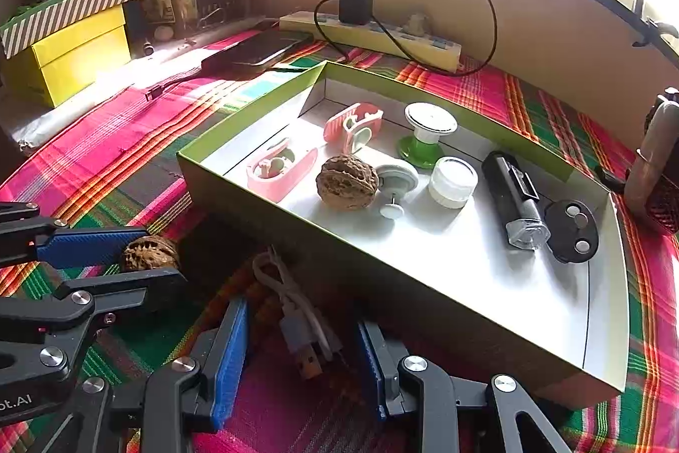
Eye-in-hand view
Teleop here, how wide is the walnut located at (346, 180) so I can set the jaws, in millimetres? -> 29
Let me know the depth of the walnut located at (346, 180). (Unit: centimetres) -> 14.3
